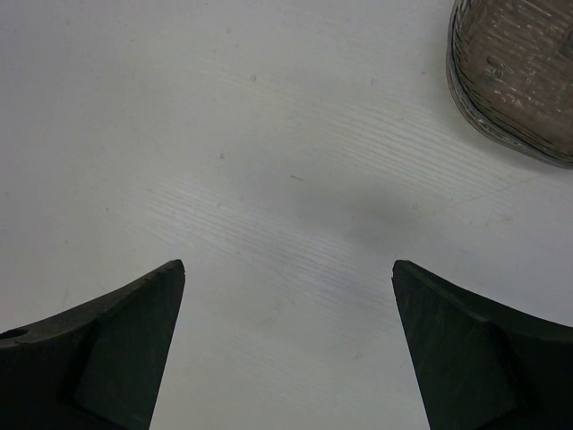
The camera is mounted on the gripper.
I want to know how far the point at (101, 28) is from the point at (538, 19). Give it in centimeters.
Around 31.6 centimeters, point to point.
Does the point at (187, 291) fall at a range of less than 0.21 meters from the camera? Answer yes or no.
no
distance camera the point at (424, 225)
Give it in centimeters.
The camera is 24.8 centimeters from the point at (424, 225).
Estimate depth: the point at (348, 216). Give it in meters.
0.259 meters, roughly.
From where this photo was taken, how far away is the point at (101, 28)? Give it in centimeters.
Estimated at 28.6 centimeters.
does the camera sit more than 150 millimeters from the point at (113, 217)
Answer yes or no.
yes
